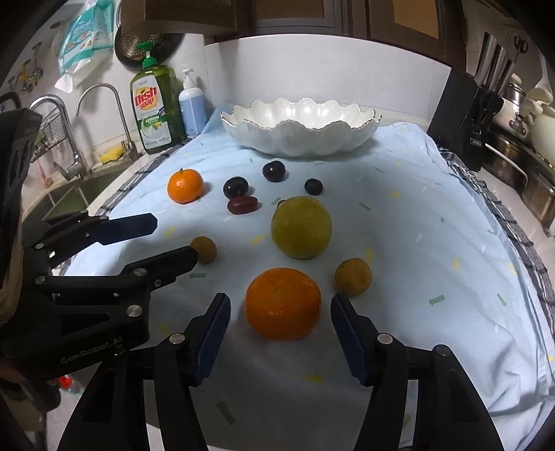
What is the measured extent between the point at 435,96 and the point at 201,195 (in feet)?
2.10

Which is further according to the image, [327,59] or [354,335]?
[327,59]

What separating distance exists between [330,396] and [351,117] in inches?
18.13

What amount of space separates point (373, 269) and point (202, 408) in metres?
0.15

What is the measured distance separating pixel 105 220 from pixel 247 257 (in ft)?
0.39

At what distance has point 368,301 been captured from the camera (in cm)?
13.7

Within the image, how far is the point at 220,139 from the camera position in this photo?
0.42 metres

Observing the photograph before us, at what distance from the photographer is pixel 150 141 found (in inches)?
16.11

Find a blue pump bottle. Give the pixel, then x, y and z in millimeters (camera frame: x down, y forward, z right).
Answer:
(193,106), at (-308, 398, -204)

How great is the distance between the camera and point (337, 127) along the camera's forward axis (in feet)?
0.79

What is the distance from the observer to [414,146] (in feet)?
1.21

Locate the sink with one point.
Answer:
[69,187]

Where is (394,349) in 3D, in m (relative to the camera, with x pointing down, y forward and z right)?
(0.041, 0.063, 0.042)

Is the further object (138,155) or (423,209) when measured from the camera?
(138,155)

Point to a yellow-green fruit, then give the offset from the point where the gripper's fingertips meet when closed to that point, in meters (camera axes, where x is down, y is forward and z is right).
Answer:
(301,227), offset (-0.044, 0.022, 0.013)

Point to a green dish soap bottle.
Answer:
(155, 113)

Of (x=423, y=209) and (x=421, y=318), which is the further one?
(x=423, y=209)

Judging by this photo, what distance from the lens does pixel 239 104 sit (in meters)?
0.46

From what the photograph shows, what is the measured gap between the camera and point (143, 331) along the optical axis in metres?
0.07

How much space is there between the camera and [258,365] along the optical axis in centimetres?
10.8

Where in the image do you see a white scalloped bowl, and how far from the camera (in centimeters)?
[300,127], 23.9 centimeters

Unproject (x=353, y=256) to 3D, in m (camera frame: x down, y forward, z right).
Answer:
(0.015, 0.169, 0.060)
